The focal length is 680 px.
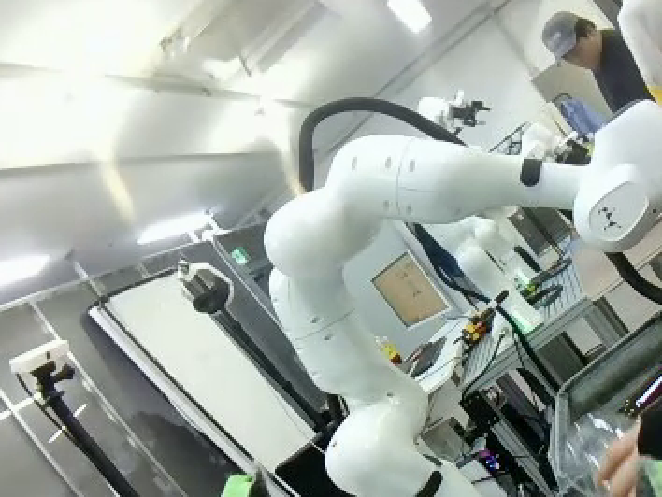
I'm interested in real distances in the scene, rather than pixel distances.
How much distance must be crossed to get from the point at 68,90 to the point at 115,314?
4.967ft

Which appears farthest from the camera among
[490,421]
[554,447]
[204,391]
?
[204,391]

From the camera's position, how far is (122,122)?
3539mm

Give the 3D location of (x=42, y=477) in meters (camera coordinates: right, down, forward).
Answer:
(-1.571, 1.164, 3.261)

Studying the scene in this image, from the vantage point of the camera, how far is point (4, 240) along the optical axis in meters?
3.628

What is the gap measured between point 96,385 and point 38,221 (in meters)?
1.077

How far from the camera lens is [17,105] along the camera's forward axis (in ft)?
9.383

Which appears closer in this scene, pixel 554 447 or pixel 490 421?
pixel 554 447

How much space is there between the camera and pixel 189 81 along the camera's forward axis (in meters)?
3.604

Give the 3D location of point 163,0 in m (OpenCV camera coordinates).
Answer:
(-0.784, -1.127, 2.919)

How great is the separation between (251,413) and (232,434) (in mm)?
287

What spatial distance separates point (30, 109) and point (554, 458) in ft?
9.525

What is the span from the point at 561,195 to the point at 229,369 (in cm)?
384.2

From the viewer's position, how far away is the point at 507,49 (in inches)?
206.45

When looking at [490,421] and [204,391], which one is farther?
[204,391]

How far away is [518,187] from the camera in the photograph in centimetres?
73.2

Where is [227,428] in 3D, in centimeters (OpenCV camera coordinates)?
(-63.8, 106.1, 393.9)

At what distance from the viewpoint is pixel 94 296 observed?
15.078ft

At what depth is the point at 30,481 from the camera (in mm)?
3192

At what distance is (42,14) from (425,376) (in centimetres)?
212.9

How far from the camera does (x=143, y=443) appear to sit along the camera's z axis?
398.5cm

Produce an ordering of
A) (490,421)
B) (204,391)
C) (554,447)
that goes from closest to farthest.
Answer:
(554,447), (490,421), (204,391)
